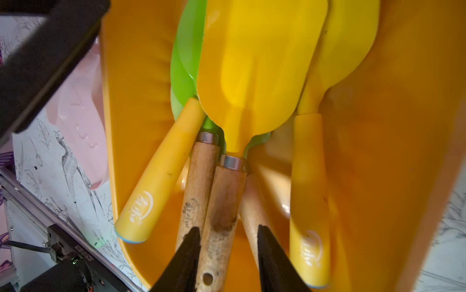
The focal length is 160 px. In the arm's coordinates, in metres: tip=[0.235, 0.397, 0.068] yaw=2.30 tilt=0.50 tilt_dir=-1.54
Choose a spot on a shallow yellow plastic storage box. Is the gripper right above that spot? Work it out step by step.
Shallow yellow plastic storage box: at (394, 112)
Spot straight below the gripper: (238, 223)
Offset right in the picture: about 0.075 m
Offset up in the picture: about 0.067 m
Picture right, in the arm's axes = (cos(yaw), sin(yaw)) = (cos(2.30), sin(2.30)) = (-0.666, 0.746)
Picture up, in the arm's axes = (-sin(yaw), cos(yaw)) = (-0.746, -0.666)
Move = offset right * picture right + offset up * picture up = 0.075 * (-0.666, 0.746) + 0.067 * (-0.746, -0.666) = (-0.100, 0.011) m
New position = tip + move = (0.235, 0.397) + (-0.100, 0.011) = (0.135, 0.408) m
Length of the move = sqrt((-0.100)^2 + 0.011^2) = 0.101 m
Lined up (within 0.02 m)? 0.101 >= 0.02, so no
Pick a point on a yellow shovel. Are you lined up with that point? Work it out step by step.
Yellow shovel: at (352, 21)
Spot straight below the gripper: (238, 223)
Offset right in the picture: about 0.058 m
Offset up in the picture: about 0.114 m
Picture right, in the arm's axes = (cos(yaw), sin(yaw)) = (cos(2.30), sin(2.30)) = (-0.666, 0.746)
Picture up, in the arm's axes = (-sin(yaw), cos(yaw)) = (-0.746, -0.666)
Move = offset right * picture right + offset up * picture up = 0.058 * (-0.666, 0.746) + 0.114 * (-0.746, -0.666) = (-0.124, -0.033) m
New position = tip + move = (0.235, 0.397) + (-0.124, -0.033) = (0.111, 0.364) m
Length of the move = sqrt((-0.124)^2 + (-0.033)^2) = 0.128 m
Lined up (within 0.02 m)? 0.128 >= 0.02, so no
